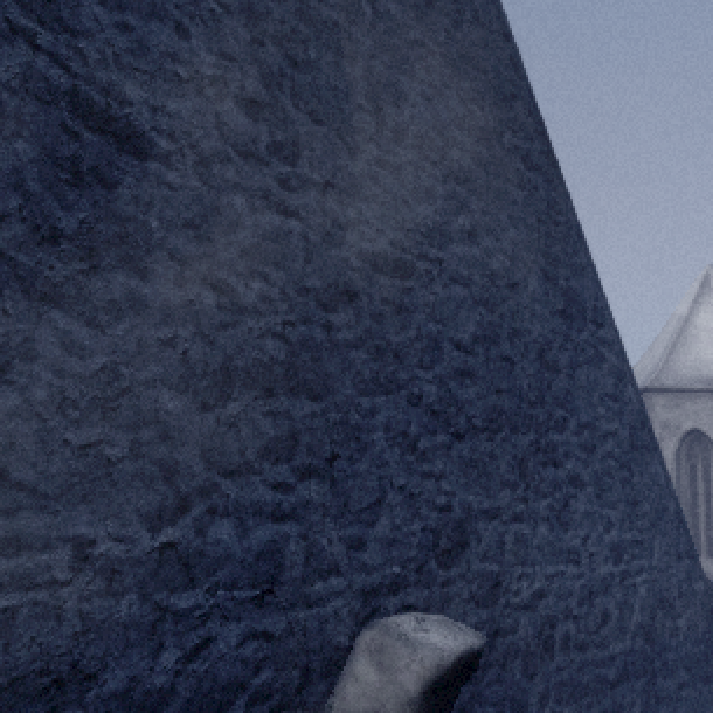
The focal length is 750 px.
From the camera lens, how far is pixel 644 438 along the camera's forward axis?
6762 millimetres

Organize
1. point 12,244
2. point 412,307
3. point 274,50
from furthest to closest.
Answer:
point 412,307 → point 274,50 → point 12,244

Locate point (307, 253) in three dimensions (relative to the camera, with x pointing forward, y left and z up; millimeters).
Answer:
(3657, 231, 524)

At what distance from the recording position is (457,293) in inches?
182

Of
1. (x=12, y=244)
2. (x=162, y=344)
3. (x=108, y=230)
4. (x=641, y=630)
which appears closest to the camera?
(x=12, y=244)

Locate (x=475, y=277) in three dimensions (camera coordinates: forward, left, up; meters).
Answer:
(4.78, -0.78, 0.54)

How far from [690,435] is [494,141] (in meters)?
20.1

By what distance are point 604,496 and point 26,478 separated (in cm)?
467

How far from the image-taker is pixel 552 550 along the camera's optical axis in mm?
5398

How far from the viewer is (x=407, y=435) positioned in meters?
4.22

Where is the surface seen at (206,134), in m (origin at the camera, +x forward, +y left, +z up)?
(3.13, 0.64, 0.96)

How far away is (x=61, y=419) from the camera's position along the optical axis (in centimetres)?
266

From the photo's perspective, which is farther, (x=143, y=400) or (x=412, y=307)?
(x=412, y=307)

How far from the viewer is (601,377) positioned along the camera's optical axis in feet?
20.2

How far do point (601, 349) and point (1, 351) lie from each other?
489 cm

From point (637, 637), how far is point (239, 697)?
4.18m

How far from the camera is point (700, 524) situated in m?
22.3

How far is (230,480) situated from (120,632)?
0.67 m

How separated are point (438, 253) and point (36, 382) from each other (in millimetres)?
2545

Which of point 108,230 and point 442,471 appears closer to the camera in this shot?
point 108,230

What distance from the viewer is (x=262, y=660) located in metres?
3.47

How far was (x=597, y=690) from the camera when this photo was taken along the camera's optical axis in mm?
5845

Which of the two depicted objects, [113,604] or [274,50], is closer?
[113,604]
